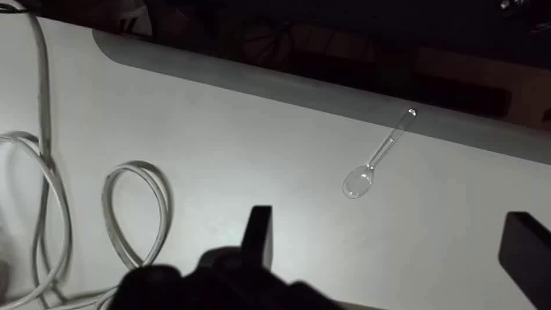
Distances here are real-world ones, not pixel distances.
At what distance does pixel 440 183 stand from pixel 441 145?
4.2cm

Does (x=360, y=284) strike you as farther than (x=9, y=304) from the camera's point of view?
No

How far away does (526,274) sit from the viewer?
0.442ft

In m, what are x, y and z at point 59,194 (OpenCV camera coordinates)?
(-0.275, 0.052, 0.571)

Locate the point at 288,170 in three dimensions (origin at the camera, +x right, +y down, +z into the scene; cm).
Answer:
(1.6, 1.8, 50.3)

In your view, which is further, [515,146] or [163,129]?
[163,129]

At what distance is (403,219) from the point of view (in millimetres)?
469

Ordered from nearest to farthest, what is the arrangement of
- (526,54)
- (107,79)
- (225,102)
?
(526,54)
(225,102)
(107,79)

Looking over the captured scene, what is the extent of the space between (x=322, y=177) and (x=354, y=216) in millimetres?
58

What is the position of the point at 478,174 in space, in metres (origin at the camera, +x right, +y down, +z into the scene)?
(0.221, 0.021, 0.451)

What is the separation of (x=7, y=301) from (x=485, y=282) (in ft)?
1.994

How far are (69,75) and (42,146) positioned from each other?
3.84 inches

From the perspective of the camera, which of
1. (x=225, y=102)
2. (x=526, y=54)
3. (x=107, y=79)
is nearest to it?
(x=526, y=54)

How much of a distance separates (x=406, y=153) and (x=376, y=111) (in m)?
0.057

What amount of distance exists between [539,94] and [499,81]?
11.0 cm

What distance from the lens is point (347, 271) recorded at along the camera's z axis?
484 millimetres

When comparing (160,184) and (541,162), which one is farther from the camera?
(160,184)

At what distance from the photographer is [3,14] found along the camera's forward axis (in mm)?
595

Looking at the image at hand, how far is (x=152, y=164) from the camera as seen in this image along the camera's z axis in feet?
1.792

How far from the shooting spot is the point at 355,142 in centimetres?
48.4

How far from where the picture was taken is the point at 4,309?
0.574 meters

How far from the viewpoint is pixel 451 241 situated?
45.6 cm

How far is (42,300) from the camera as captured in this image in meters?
0.582
